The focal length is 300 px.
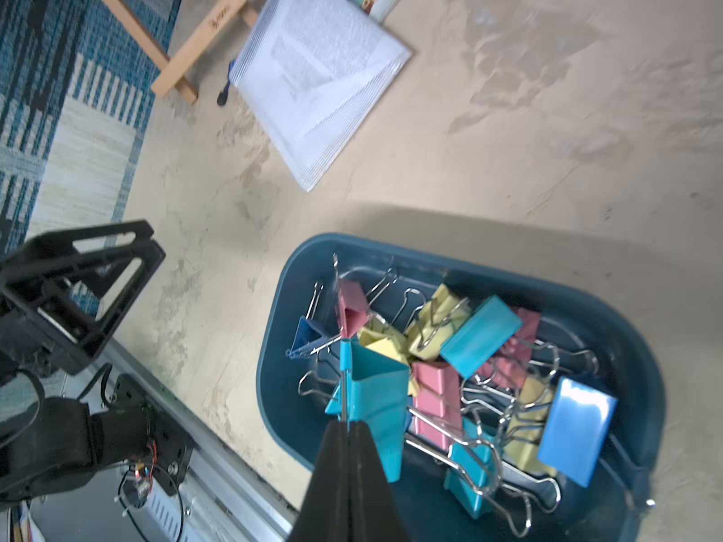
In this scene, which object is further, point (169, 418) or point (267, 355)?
point (169, 418)

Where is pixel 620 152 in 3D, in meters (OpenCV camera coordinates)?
(0.180, -0.077, 0.220)

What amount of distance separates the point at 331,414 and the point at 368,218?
17.9 cm

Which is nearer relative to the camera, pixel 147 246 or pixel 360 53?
pixel 147 246

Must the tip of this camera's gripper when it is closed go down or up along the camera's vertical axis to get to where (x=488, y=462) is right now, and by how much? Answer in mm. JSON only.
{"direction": "down", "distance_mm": 72}

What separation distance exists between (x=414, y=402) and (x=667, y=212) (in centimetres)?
20.6

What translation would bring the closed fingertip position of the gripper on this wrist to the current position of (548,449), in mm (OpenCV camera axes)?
(112, 47, 88)

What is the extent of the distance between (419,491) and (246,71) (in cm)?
49.7

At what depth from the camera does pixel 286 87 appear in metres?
0.38

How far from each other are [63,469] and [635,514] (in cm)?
48.3

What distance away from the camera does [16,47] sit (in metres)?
0.44

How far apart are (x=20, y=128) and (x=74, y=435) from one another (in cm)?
47.1

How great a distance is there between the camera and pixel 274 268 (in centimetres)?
35.8

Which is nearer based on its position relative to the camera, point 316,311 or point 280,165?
point 316,311

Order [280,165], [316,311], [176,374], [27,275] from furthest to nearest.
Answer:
[176,374]
[280,165]
[316,311]
[27,275]

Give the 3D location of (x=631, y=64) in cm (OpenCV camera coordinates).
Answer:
(19.1, -13.7, 22.4)

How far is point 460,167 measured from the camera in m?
0.27

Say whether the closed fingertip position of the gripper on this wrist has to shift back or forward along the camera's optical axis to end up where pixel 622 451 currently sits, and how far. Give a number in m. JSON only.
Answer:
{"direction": "forward", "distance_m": 0.061}

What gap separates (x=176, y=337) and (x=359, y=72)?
1.328 ft

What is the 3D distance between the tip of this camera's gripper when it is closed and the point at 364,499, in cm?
3.1

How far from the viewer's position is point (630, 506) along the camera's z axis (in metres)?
0.14

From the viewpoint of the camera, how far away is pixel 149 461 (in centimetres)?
39.9

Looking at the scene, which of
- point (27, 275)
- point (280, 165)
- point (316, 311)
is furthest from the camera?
point (280, 165)

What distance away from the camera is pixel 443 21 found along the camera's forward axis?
11.62 inches

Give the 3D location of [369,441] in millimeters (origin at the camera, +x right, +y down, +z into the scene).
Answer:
(2, 44, 85)

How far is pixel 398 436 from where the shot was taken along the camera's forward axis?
125 millimetres

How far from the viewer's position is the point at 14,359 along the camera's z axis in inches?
7.67
